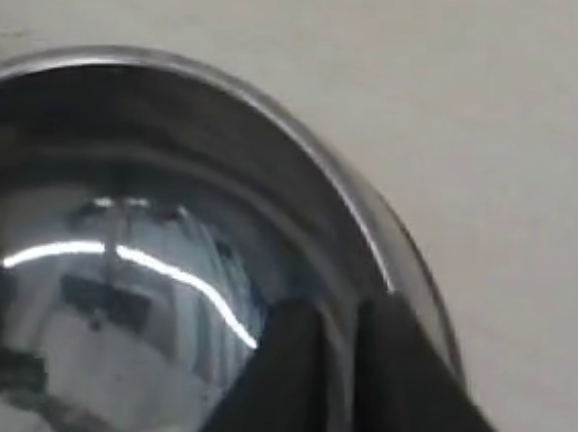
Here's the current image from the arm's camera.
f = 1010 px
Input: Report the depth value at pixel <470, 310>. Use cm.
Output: 24.5 centimetres
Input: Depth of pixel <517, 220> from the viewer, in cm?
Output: 24.7 centimetres
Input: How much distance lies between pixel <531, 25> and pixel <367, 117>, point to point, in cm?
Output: 4.9 centimetres
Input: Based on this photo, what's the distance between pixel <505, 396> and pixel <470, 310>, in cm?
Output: 2.1 centimetres
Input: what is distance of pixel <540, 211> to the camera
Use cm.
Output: 24.6 centimetres
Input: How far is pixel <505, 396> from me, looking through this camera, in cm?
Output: 23.9 centimetres
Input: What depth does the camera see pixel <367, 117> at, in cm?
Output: 26.2 centimetres
